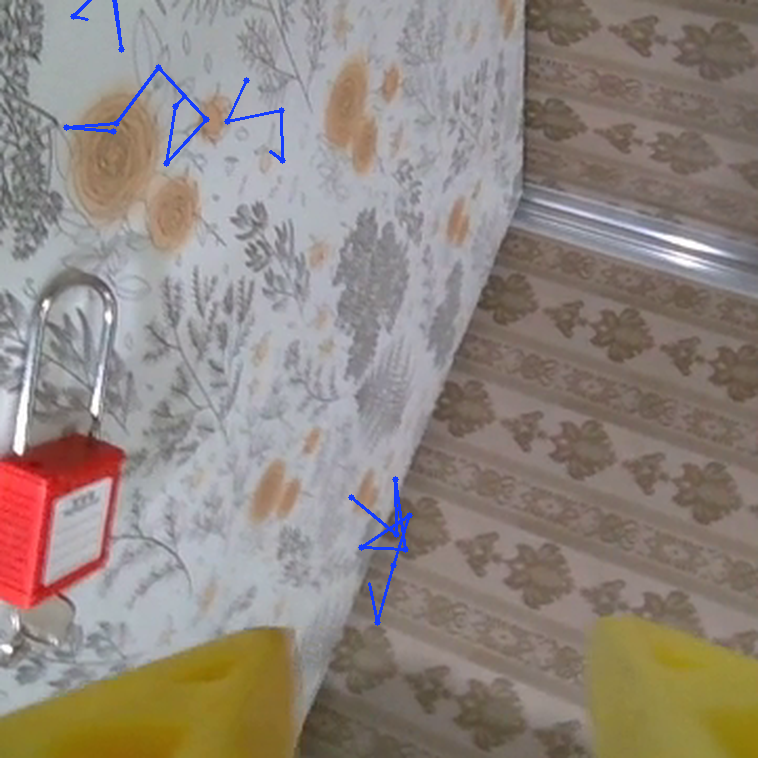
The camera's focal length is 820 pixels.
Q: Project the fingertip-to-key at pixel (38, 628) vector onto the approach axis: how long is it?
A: 13.8 centimeters.
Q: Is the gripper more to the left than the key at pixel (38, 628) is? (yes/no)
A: No.
